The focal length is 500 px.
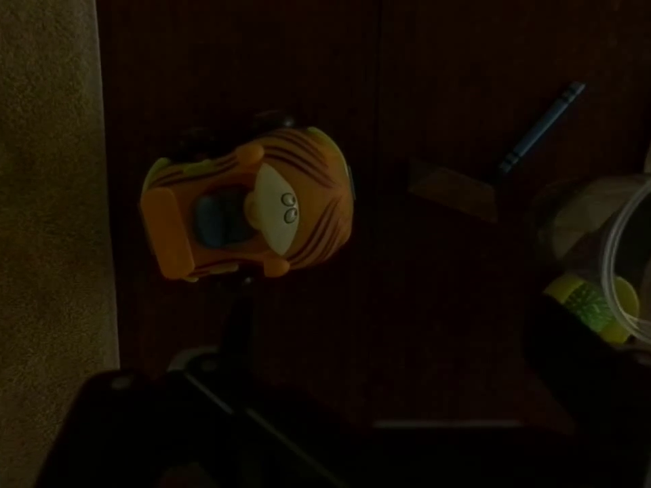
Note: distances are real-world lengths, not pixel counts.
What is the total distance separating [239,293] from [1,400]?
0.165 metres

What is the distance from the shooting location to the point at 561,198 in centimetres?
33.3

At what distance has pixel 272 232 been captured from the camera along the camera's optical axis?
0.256m

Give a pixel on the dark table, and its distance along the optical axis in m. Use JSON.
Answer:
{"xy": [439, 285], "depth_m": 0.351}

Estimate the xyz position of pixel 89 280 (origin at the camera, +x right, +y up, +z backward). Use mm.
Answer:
(-146, -23, -301)

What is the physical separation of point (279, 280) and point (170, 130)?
0.118m

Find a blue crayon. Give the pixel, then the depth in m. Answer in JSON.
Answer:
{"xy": [540, 129], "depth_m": 0.332}

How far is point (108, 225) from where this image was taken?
298 millimetres

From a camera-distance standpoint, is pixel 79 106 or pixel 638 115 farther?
pixel 638 115

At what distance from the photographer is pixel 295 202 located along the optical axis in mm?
259

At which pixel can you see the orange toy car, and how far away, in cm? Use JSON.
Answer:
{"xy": [249, 203], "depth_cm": 25.9}

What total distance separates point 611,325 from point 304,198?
228mm

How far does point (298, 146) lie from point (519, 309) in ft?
0.688

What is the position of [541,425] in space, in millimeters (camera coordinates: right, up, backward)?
(166, -140, -393)

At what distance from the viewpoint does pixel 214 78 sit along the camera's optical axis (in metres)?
0.296

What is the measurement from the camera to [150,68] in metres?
0.288

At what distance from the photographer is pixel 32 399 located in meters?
0.311

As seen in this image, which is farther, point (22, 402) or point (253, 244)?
point (22, 402)

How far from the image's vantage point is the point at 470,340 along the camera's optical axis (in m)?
0.365

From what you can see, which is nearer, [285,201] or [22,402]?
[285,201]

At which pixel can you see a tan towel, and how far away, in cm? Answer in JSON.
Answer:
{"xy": [11, 270], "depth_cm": 29.2}

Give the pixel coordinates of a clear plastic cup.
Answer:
(610, 270)
